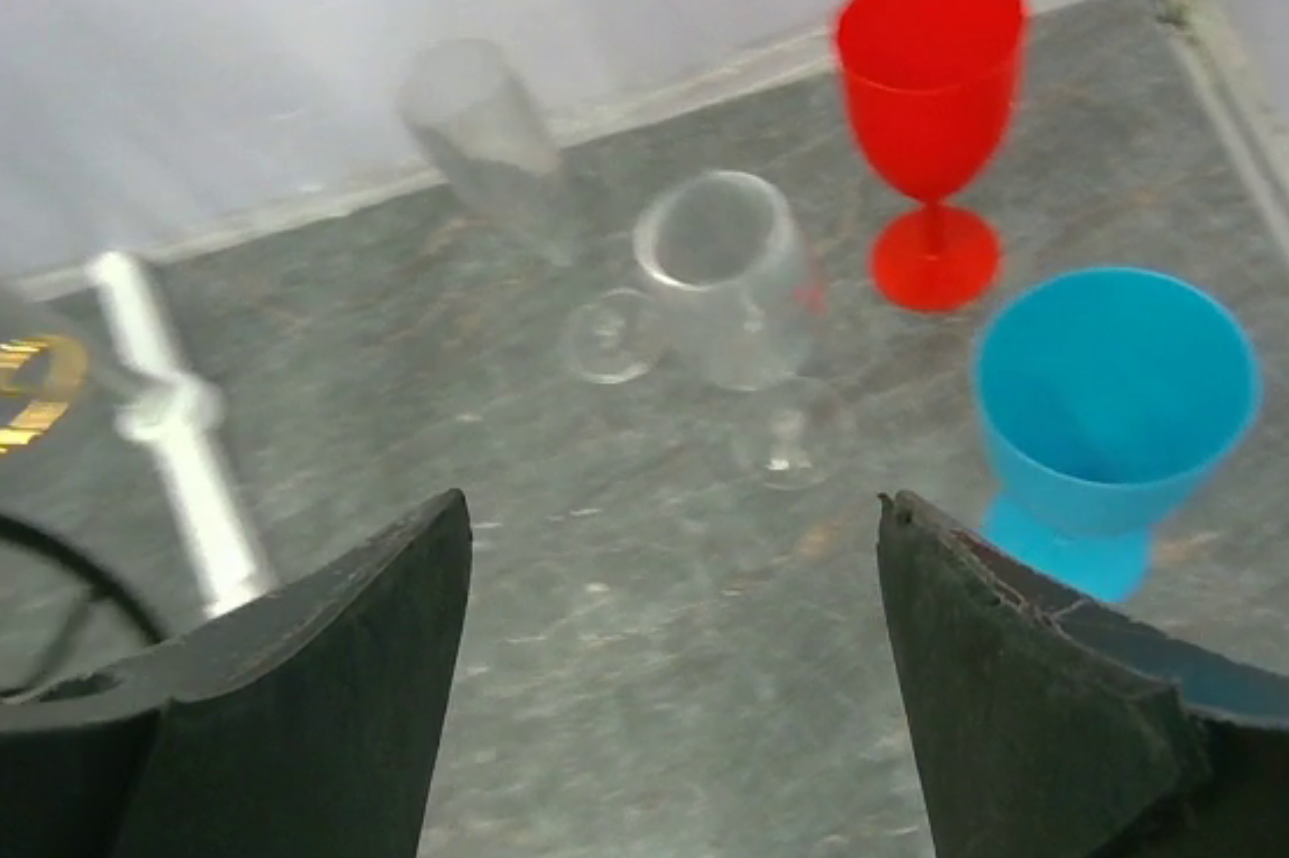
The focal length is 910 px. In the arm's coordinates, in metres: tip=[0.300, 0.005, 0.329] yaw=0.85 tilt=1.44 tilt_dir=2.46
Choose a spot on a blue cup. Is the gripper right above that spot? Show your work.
Blue cup: pixel (1106, 417)
Going straight down, the gripper lands at: (883, 800)
Error right in the image ≈ 0.115 m
Error up in the image ≈ 0.129 m
Image right, in the arm's axes = (cos(yaw), sin(yaw)) = (cos(0.85), sin(0.85)) = (0.660, 0.751)
Image up, in the arm's axes = (-sin(yaw), cos(yaw)) = (-0.751, 0.660)
Move = error right × image right + error up × image up = 0.115 × (0.660, 0.751) + 0.129 × (-0.751, 0.660) = (-0.021, 0.172) m
New position = tip + move = (0.300, 0.005) + (-0.021, 0.172) = (0.279, 0.177) m
Length of the move = √((-0.021)² + 0.172²) = 0.173 m
Lined up (within 0.02 m)? 0.173 ≥ 0.02, so no
